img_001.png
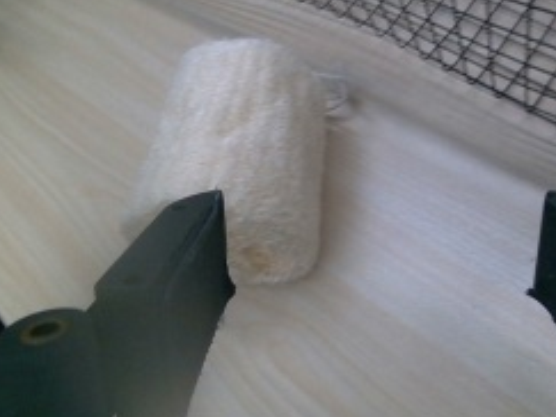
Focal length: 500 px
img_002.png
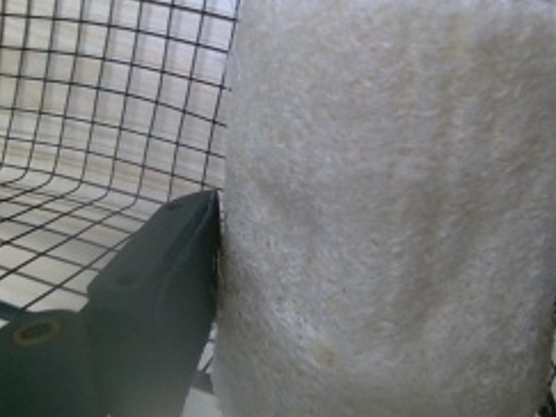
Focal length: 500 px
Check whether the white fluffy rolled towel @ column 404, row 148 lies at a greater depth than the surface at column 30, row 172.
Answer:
no
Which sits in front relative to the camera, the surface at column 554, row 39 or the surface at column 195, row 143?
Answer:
surface at column 554, row 39
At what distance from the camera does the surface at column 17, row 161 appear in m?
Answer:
0.230
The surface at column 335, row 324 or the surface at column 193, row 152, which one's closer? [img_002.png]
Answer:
surface at column 335, row 324
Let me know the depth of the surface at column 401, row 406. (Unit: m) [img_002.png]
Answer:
0.075
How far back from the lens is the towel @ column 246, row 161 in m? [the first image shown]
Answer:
0.162
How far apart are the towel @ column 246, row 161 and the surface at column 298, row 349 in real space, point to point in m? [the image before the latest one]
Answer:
0.073
